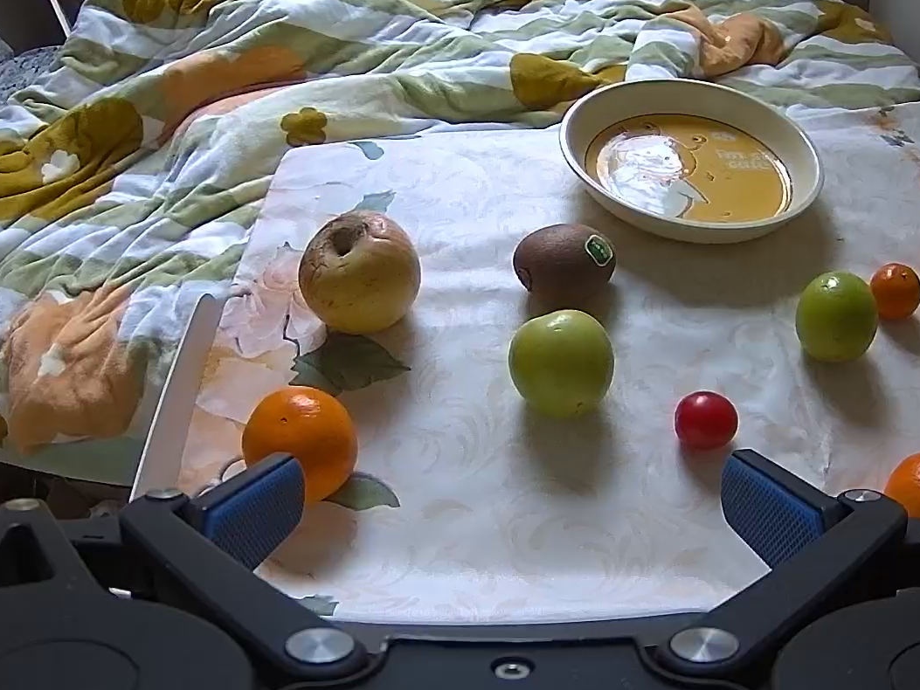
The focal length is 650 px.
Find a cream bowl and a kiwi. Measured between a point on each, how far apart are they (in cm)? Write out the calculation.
Cream bowl: pixel (606, 107), depth ≈ 51.2 cm
Kiwi: pixel (563, 265), depth ≈ 37.3 cm
Gap across the image ≈ 14.8 cm
Depth gap = 51.2 - 37.3 = 13.9 cm
Distance = √(gap across the image² + depth gap²) = √(14.8² + 13.9²) = 20.3 cm
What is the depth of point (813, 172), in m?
0.438
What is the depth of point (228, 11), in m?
0.944
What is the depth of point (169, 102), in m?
0.888
